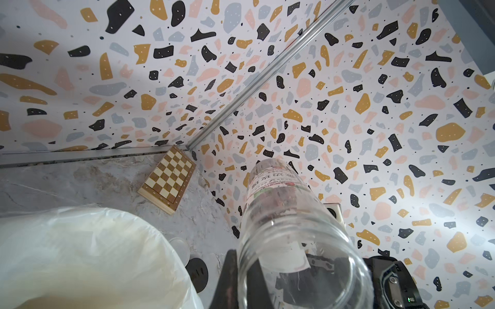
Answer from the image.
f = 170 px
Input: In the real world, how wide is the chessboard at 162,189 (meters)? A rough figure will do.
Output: 0.12 m
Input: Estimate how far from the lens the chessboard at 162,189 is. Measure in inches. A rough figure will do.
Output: 21 in
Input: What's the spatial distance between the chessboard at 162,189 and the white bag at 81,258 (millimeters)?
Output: 375 mm
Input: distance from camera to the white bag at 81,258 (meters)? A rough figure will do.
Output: 0.18 m
